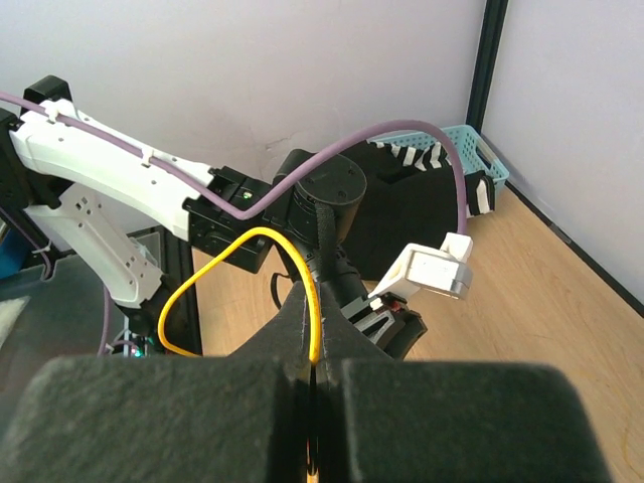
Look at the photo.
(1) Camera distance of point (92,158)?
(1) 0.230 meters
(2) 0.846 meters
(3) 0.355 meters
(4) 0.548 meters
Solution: (3) 0.355 meters
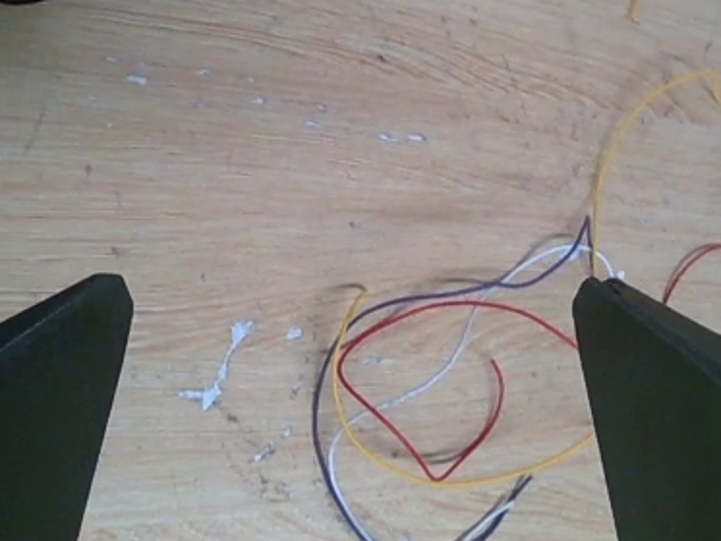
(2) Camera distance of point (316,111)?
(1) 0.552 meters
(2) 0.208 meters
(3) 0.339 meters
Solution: (3) 0.339 meters
